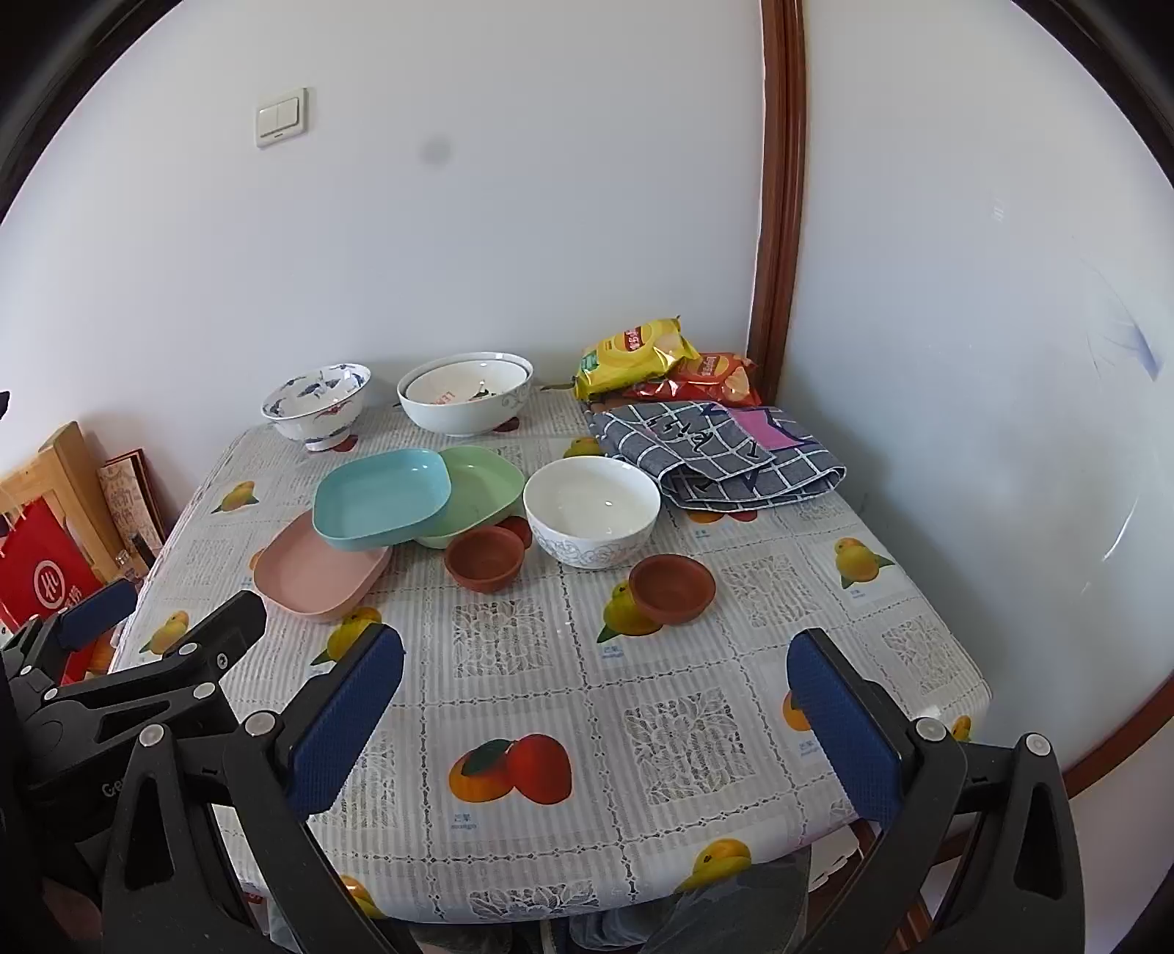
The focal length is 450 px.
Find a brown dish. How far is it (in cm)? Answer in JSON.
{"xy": [670, 588], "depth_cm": 37.9}
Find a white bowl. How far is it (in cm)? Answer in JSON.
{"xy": [593, 511], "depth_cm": 45.0}
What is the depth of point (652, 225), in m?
0.64
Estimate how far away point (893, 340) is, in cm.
50.3
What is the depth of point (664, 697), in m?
0.31
